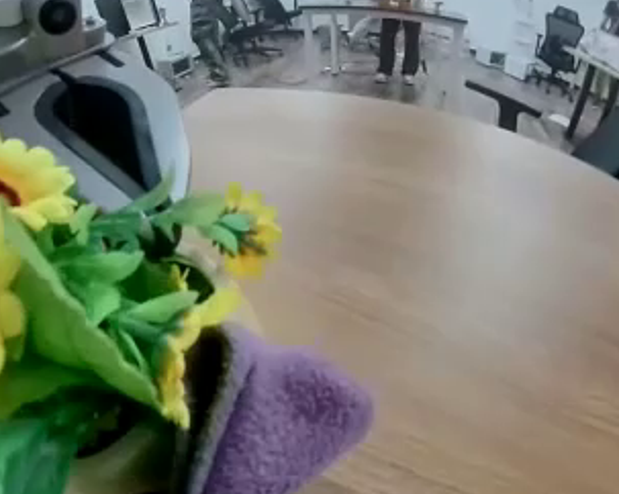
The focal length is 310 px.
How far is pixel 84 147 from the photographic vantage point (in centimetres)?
10.4

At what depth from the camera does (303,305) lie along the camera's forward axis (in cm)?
20.1

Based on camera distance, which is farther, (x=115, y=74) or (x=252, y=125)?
(x=252, y=125)

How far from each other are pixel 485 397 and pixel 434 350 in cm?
4.0

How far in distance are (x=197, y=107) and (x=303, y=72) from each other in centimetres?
343.8

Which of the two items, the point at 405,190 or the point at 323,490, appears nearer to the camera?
the point at 323,490

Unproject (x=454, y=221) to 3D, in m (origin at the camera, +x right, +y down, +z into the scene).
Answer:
(0.123, -0.025, 0.273)

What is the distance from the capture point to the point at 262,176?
31.6cm

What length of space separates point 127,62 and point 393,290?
20.8 centimetres

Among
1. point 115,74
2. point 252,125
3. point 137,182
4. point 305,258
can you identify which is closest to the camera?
point 137,182

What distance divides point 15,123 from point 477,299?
277mm

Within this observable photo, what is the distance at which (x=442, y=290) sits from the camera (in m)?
0.22

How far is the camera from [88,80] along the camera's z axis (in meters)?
0.12

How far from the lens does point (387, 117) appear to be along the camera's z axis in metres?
0.43

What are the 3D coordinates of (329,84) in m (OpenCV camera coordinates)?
(0.254, -1.604, 3.123)

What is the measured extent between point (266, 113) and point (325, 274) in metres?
0.31

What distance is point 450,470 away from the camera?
0.13 m

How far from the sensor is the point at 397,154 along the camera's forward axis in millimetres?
354

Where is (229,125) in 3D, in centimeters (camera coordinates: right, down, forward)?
(-10.0, -16.9, 41.8)

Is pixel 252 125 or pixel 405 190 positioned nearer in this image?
pixel 405 190

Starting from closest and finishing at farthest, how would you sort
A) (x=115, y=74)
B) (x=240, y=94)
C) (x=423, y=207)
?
(x=115, y=74) < (x=423, y=207) < (x=240, y=94)

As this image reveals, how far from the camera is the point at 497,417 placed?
0.502 feet
